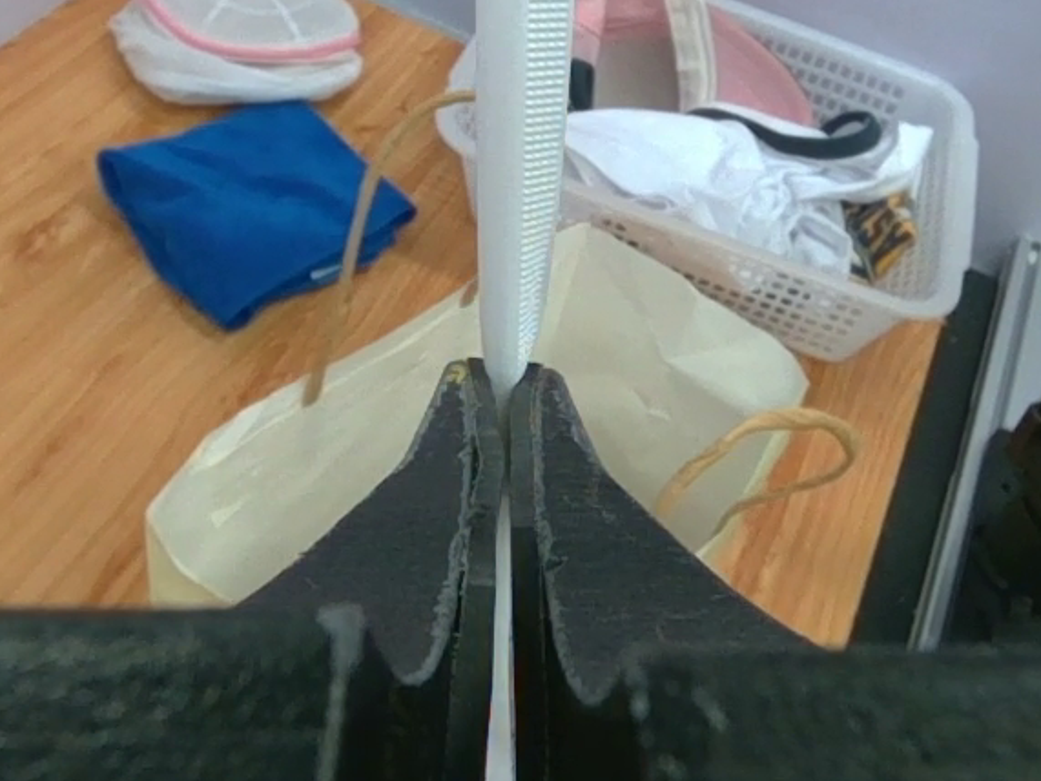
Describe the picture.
A gripper holds a long white object above an open pale paper bag on a wooden surface, near a blue cloth, a white mesh item with pink trim and a white plastic basket of clothing-like items.

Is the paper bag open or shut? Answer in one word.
Open

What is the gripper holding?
The gripper is holding a long white object with a ridged or mesh-like side.

I'm curious how wide the blue cloth at 245,203 is. Answer in cm.
16.1

